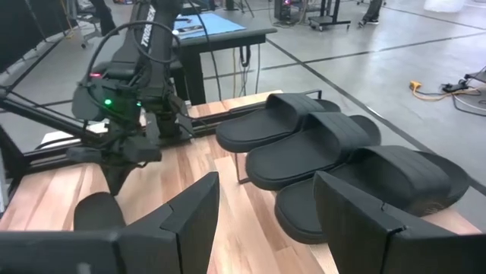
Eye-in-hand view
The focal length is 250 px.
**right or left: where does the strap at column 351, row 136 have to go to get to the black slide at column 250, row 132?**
left

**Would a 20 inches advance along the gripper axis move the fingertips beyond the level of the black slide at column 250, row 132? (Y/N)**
Y

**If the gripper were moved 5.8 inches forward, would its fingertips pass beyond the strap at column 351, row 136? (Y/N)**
N

